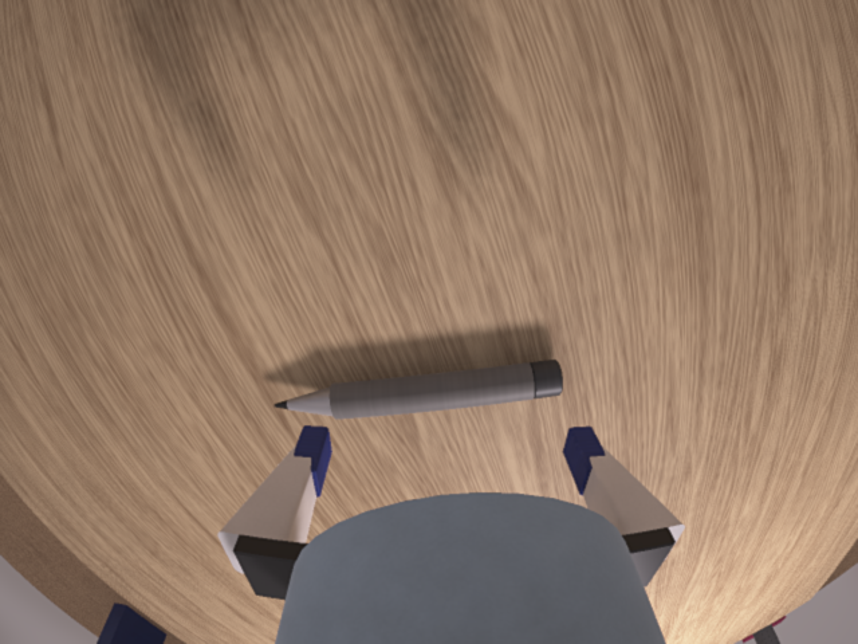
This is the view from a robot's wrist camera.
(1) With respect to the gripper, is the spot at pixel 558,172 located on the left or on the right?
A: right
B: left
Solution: A
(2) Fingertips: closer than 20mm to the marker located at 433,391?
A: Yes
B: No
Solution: B
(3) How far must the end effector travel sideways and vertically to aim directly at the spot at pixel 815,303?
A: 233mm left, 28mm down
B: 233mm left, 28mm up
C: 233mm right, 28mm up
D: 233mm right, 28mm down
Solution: C
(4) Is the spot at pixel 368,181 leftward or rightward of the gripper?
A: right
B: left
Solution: B
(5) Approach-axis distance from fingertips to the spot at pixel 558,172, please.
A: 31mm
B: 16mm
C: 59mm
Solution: C
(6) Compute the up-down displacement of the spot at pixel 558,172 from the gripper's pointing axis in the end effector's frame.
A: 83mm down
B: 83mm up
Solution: B
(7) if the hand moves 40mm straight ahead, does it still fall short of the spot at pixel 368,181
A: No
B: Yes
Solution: B
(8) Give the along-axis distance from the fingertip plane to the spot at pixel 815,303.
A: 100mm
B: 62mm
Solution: B
